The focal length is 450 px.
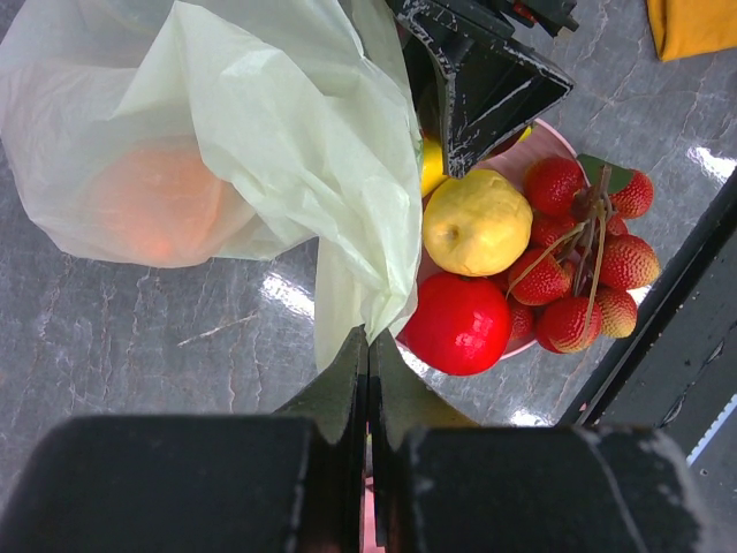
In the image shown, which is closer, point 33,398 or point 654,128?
point 33,398

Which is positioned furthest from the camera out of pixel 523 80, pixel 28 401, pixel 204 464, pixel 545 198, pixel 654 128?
pixel 654 128

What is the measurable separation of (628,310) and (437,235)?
0.152m

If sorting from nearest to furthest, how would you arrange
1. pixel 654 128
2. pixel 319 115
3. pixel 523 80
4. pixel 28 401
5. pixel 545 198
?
pixel 319 115 < pixel 523 80 < pixel 545 198 < pixel 28 401 < pixel 654 128

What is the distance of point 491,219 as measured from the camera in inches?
11.43

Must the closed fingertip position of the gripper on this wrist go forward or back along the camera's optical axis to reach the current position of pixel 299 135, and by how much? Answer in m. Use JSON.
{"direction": "back", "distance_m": 0.021}

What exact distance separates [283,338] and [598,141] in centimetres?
30.3

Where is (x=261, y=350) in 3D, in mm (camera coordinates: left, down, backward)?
(91, 58, -362)

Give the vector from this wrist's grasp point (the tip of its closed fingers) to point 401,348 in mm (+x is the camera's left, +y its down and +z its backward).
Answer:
(-23, 39, -223)

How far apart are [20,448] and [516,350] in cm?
39.9

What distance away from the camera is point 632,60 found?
14.13 inches

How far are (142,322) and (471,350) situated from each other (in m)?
0.246

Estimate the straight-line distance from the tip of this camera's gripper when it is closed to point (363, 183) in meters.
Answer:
0.051

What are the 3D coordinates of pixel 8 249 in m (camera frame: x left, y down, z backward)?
(0.260, -0.020, -0.316)

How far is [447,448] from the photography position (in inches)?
1.26

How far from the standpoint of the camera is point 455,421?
2.91 inches

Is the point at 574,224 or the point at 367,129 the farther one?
the point at 574,224

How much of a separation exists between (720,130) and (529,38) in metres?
0.194

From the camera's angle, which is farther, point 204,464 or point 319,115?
point 319,115

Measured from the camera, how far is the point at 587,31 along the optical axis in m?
0.348

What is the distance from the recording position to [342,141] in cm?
12.8

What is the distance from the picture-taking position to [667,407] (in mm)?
438

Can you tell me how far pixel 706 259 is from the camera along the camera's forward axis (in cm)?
41.6

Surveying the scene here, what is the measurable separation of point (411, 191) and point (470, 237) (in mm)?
170

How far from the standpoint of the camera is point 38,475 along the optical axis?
31mm

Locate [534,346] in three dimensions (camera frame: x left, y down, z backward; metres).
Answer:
(-0.143, 0.061, -0.402)

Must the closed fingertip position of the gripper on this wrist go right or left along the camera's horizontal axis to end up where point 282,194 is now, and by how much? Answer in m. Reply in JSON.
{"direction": "left", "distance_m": 0.025}
